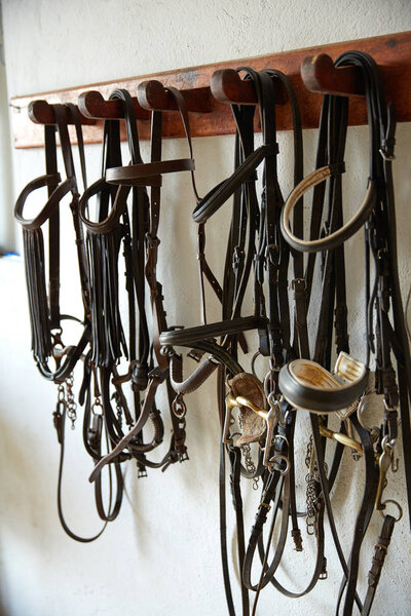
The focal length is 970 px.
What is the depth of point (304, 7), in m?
1.735
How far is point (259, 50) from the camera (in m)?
1.808
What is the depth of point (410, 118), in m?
1.587
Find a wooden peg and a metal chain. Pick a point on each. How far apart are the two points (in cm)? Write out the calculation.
Wooden peg: pixel (107, 107), depth ≈ 186.1 cm
Metal chain: pixel (312, 489), depth ≈ 179.9 cm
Offset across the image ≈ 82.0 cm
Depth offset = 186.1 - 179.9 = 6.2 cm
Distance = √(offset across the image² + depth offset²) = √(82.0² + 6.2²) = 82.2 cm
